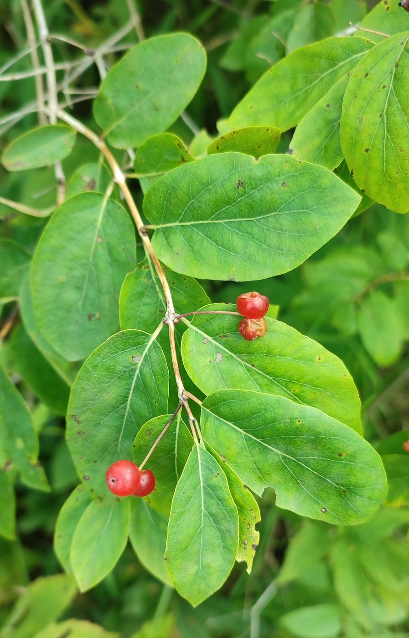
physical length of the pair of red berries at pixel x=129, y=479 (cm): 1.1
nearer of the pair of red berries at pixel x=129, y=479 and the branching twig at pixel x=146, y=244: pair of red berries
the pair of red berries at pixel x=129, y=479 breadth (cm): 0.8
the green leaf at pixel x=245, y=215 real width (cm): 2.9
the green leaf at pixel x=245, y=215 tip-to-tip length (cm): 4.7
